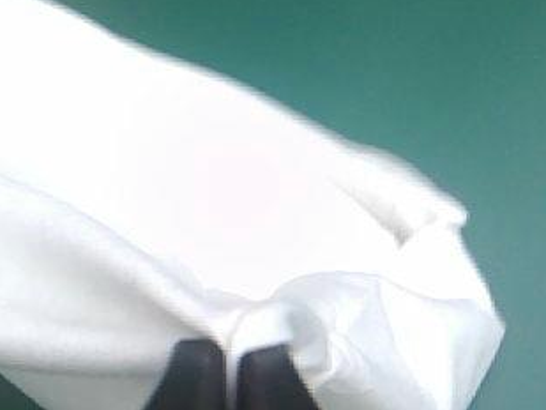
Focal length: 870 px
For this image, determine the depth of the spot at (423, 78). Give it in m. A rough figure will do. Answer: 0.37 metres
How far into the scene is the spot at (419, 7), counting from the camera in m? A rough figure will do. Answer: 0.38 metres
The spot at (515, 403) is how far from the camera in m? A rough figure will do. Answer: 0.32 metres
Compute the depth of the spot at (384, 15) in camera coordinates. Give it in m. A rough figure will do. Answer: 0.38 metres
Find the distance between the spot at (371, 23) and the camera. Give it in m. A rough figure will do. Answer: 0.38 metres
